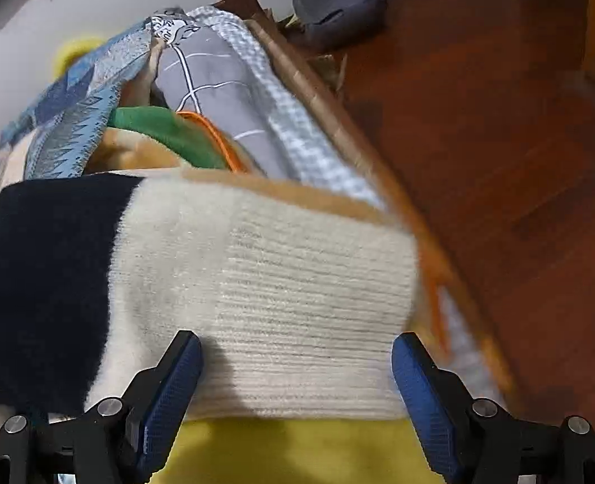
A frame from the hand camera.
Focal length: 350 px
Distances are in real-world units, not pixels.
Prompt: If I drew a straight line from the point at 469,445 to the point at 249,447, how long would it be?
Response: 7.4 cm

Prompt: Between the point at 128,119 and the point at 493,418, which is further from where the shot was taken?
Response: the point at 128,119

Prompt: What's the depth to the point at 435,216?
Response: 68.5 cm

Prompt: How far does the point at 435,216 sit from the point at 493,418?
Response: 67.0 cm

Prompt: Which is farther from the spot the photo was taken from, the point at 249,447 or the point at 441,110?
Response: the point at 441,110

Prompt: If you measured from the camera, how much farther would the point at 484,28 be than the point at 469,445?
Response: 84.8 cm

